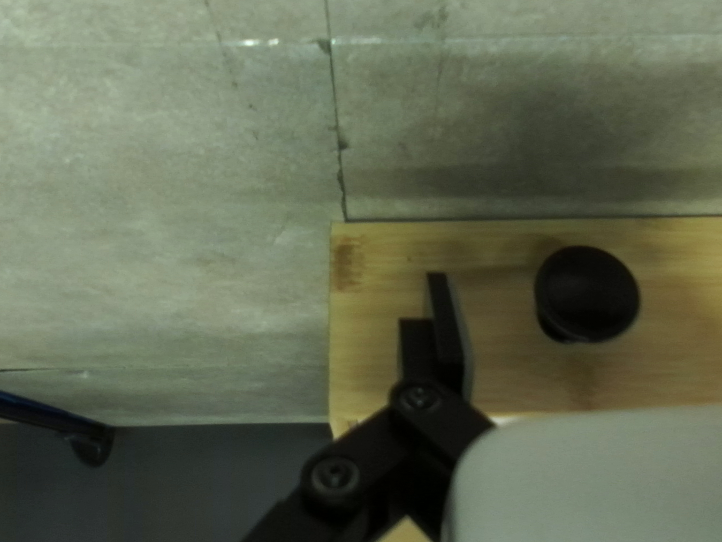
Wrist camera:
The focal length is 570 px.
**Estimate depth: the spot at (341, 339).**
7.2 in

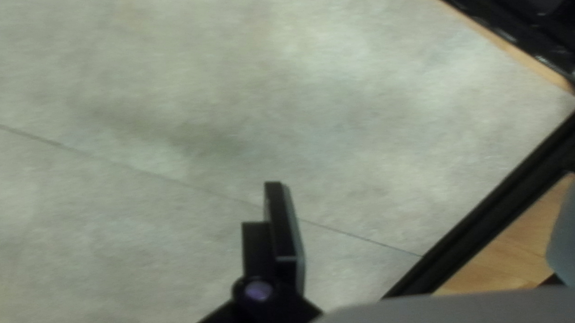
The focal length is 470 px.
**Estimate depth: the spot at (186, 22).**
9.9 in

